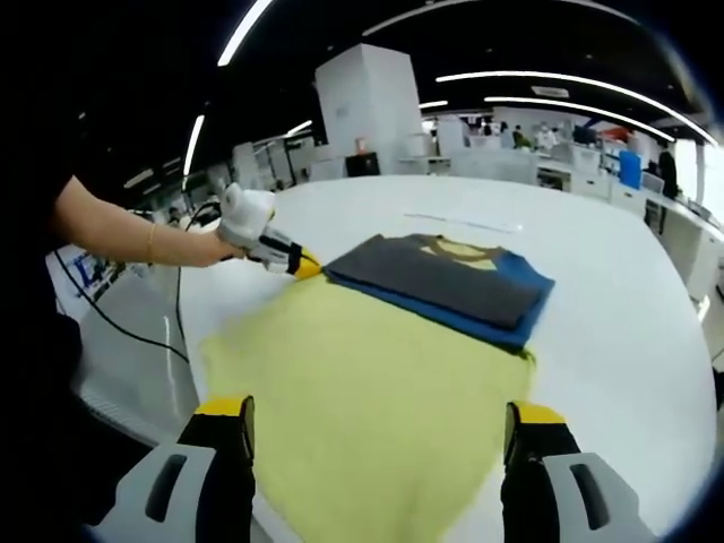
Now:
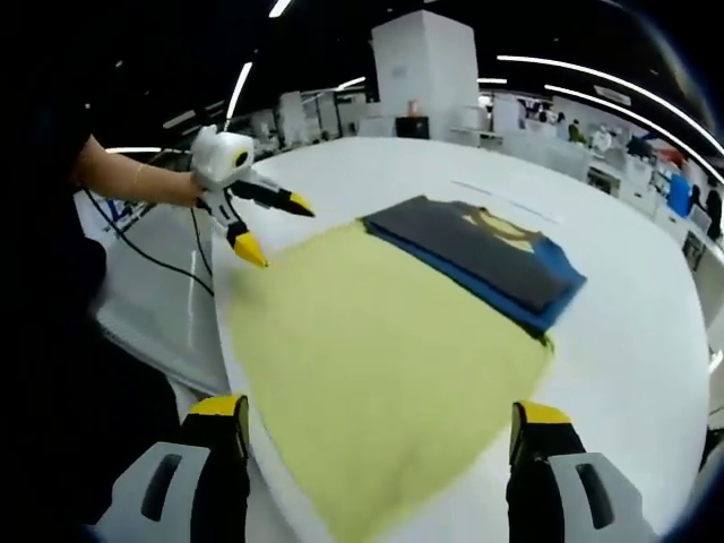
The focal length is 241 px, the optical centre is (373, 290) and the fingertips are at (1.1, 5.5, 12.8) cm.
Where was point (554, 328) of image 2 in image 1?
[532, 340]
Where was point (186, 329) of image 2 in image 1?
[170, 403]
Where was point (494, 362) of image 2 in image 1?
[477, 388]
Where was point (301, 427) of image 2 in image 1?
[297, 484]
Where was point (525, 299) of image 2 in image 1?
[495, 318]
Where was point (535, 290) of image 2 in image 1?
[504, 307]
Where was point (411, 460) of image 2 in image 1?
[416, 498]
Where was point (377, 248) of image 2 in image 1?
[340, 296]
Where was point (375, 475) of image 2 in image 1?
[381, 518]
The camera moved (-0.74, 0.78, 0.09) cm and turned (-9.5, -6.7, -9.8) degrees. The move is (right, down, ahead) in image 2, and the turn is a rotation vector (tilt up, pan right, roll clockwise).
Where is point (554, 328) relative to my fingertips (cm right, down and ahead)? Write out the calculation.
Match in image 1: (532, 340)
Lens distortion: too large to triangulate
Estimated depth: about 19.9 cm
Right of the camera: about 19.0 cm
Down from the camera: about 4.0 cm
Offset = (right, down, depth) - fingertips = (19.0, 4.0, 19.9) - (1.1, 5.5, 12.8) = (17.9, -1.5, 7.1) cm
If I closed now, would that point be between the fingertips? no
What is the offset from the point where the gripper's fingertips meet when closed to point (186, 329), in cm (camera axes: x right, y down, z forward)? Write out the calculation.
Match in image 1: (170, 403)
Lens distortion: too large to triangulate
Estimated depth: about 21.6 cm
Right of the camera: about -22.0 cm
Down from the camera: about 4.6 cm
Offset = (right, down, depth) - fingertips = (-22.0, 4.6, 21.6) - (1.1, 5.5, 12.8) = (-23.1, -0.9, 8.8) cm
If I closed now, would that point be between the fingertips? no
